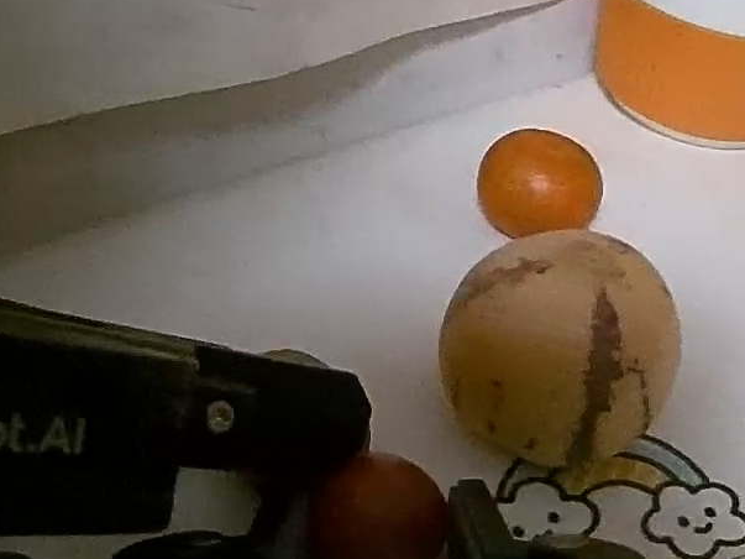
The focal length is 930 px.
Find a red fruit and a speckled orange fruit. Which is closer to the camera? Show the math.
Red fruit: at (379, 520), depth ≈ 15.3 cm
Speckled orange fruit: at (538, 179), depth ≈ 23.6 cm
Compare the depths: 15.3 < 23.6
Answer: red fruit
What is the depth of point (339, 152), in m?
0.272
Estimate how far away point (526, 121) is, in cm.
29.6
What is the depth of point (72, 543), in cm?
16.5
